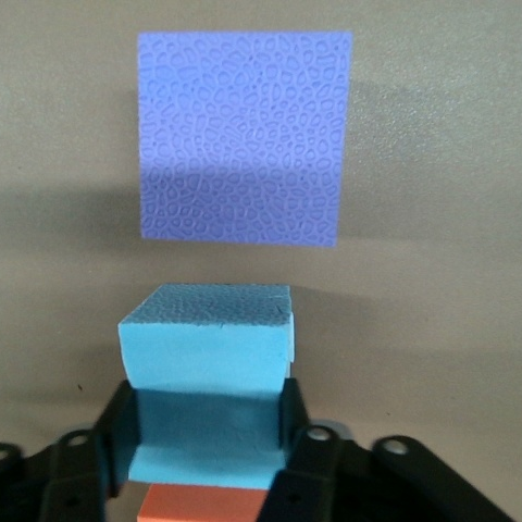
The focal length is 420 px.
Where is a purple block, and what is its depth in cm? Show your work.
Position in the image: (244, 109)
Opposite edges: (245, 33), (245, 241)
Apparent span = 241 - 33 = 208 px
Actual span ≈ 5.6 cm
Depth = focal length * actual span / apparent span = 420 * 5.6 / 208 = 11.3 cm
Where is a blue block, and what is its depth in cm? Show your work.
Position in the image: (196, 337)
Opposite edges: (121, 338), (292, 340)
Apparent span = sqrt((292 - 121)^2 + (340 - 338)^2) = 171 px
Actual span ≈ 5.9 cm
Depth = focal length * actual span / apparent span = 420 * 5.9 / 171 = 14.5 cm
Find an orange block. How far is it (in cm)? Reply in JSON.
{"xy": [169, 502], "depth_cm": 16.4}
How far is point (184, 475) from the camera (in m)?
0.156
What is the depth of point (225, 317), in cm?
15.1
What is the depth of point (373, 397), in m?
0.191
